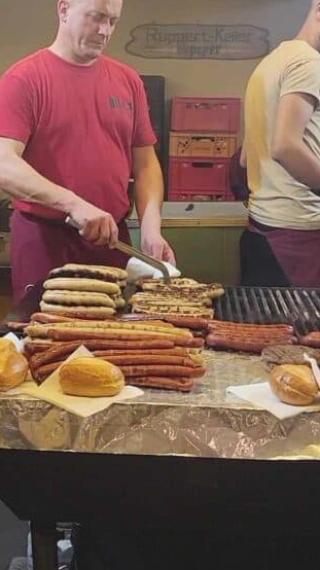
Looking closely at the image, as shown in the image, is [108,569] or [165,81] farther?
[165,81]

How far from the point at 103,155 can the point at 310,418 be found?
145 centimetres

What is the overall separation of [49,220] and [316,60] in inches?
48.5

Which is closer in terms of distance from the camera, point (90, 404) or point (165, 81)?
point (90, 404)

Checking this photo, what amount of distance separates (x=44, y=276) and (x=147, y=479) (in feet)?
3.85

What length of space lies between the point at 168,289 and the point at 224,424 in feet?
2.19

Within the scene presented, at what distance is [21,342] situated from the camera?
4.82ft

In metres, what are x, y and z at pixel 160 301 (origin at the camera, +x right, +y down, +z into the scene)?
(0.00, 0.04, 1.76)

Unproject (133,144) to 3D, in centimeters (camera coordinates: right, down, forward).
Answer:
(-9, -49, 259)

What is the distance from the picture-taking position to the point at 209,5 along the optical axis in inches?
112

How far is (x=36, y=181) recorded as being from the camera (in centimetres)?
216

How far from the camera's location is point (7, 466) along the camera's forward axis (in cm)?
130

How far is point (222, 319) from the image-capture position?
1.76 m

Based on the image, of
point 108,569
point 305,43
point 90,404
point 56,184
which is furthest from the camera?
point 305,43

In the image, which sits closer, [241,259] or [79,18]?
[79,18]

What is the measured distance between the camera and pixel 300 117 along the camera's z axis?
2.83 metres

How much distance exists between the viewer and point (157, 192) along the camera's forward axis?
102 inches

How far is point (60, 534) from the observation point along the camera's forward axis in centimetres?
229

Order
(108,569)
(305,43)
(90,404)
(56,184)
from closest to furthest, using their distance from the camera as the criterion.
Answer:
(90,404)
(108,569)
(56,184)
(305,43)

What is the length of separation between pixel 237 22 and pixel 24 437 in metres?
2.10

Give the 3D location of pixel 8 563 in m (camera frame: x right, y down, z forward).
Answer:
(-0.43, 0.79, 2.21)

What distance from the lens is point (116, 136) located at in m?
2.50

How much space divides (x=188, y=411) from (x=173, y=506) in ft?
0.67
